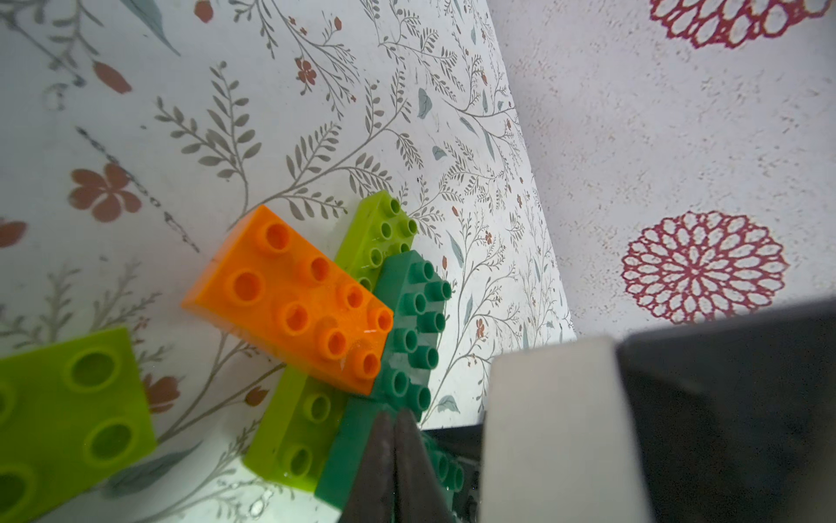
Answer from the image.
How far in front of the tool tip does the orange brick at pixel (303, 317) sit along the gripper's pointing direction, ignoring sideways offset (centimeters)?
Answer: Something like 1.3 cm.
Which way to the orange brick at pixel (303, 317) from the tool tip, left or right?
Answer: For the orange brick at pixel (303, 317), it's left.
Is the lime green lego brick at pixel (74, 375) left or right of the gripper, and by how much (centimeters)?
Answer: Looks like 8.1 cm to the left.
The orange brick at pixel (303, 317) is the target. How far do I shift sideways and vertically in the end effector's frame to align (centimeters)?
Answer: Move the gripper 3.0 cm to the left and 3.1 cm up.
